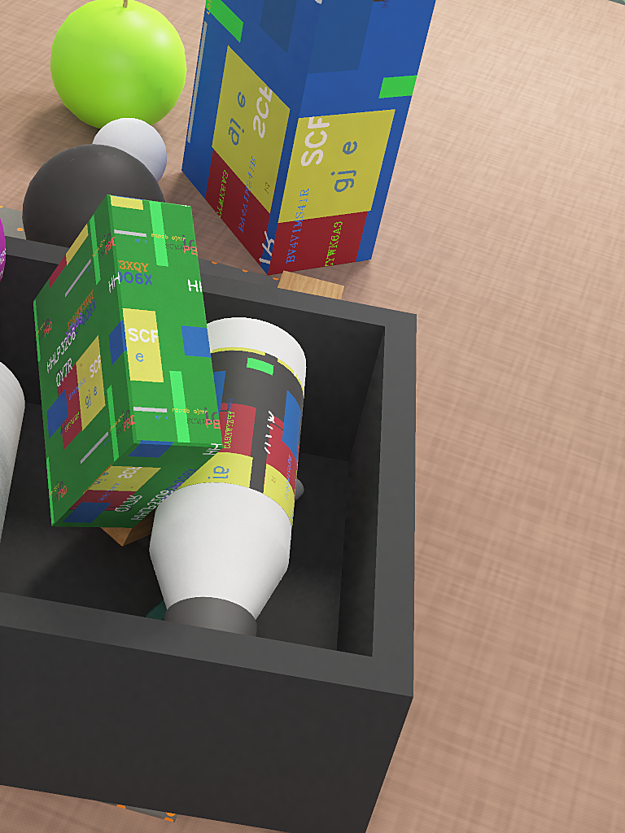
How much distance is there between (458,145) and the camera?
86.4 centimetres

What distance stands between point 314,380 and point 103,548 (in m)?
0.11

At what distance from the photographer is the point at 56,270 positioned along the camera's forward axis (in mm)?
489

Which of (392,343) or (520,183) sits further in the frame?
(520,183)

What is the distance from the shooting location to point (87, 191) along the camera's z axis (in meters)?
0.63

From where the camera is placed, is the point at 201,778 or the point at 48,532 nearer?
the point at 201,778

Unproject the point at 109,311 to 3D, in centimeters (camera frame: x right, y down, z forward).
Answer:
(-6.3, -3.3, 44.3)

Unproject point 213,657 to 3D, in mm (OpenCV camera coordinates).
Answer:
(-29, 70, 414)

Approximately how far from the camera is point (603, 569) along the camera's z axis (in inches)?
23.26

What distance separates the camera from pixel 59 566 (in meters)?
0.53

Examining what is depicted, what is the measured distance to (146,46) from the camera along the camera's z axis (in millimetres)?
756

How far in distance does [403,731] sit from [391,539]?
0.265 feet

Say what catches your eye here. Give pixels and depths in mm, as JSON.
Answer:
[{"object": "box", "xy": [124, 365], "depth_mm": 429}]

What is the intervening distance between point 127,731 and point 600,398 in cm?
33.5

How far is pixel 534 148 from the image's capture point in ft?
2.89

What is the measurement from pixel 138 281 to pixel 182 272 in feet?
0.05

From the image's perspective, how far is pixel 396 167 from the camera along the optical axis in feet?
2.72

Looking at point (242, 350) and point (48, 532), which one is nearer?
point (242, 350)
